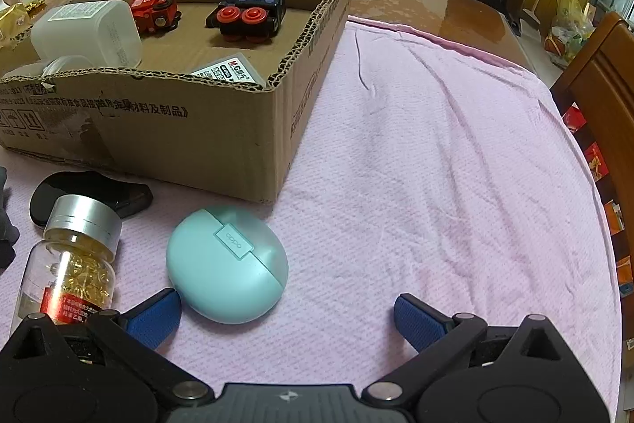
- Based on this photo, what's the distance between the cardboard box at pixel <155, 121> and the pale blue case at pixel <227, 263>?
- approximately 2.8 inches
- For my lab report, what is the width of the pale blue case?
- approximately 1.9 inches
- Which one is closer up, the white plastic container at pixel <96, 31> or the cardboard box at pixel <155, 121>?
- the cardboard box
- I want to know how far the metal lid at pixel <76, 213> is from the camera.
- approximately 5.0 inches
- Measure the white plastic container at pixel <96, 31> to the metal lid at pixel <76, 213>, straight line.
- approximately 5.2 inches
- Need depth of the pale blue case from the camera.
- approximately 5.4 inches
